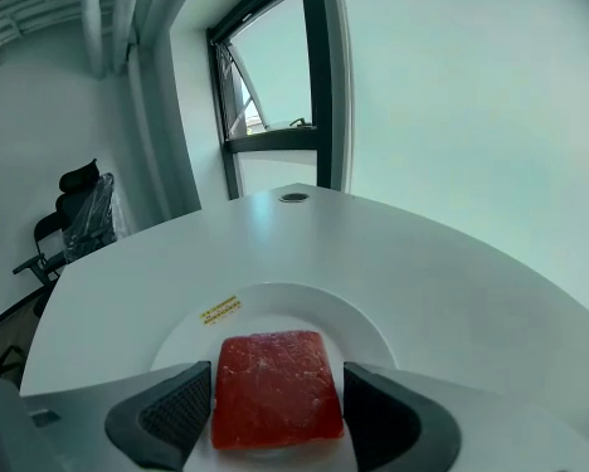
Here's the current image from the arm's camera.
Operator: The plate near column 363, row 325 — depth? I need it in cm. No need to be exact.
Robot: approx. 12 cm
Operator: The surface at column 376, row 121 — depth? I need it in cm. No need to be exact.
Robot: approx. 63 cm
Operator: The surface at column 424, row 246 — depth? I need it in cm. No need to be exact.
Robot: approx. 24 cm
Operator: The surface at column 335, row 157 — depth? I need it in cm. No need to be exact.
Robot: approx. 74 cm
Operator: The surface at column 303, row 204 — depth? I need it in cm. No need to be exact.
Robot: approx. 38 cm
Operator: The surface at column 185, row 244 — depth? I need it in cm. No need to be exact.
Robot: approx. 26 cm
